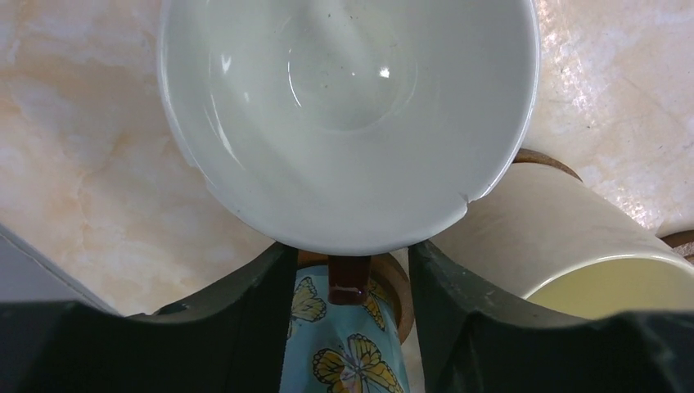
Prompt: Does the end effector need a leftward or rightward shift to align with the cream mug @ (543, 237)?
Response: Right.

